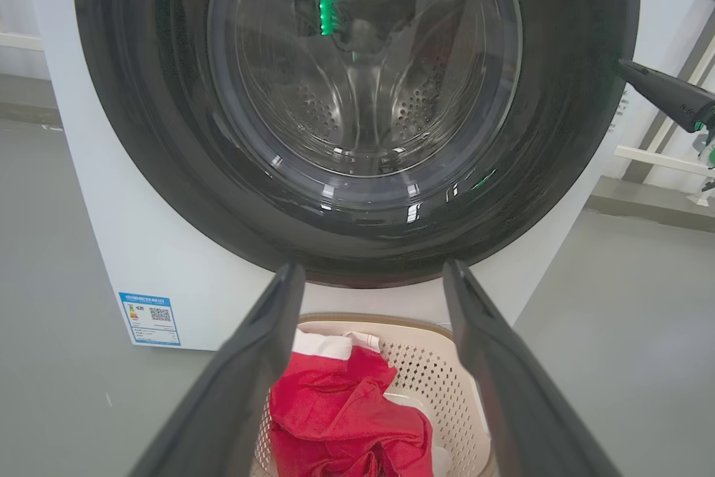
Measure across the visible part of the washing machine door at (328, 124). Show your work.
Actual size ~ 48.5 cm
Edge pixels: (111, 124), (612, 124)
Size in pixels = 612 - 111 = 501 px
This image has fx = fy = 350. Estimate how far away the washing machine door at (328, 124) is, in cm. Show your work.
Distance = focal length * actual size / size in pixels = 350 * 48.5 / 501 = 33.9 cm
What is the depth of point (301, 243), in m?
0.413
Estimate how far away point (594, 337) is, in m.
0.799
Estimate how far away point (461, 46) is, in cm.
34.4
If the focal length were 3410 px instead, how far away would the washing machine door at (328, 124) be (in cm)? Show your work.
Distance = focal length * actual size / size in pixels = 3410 * 48.5 / 501 = 330.1 cm
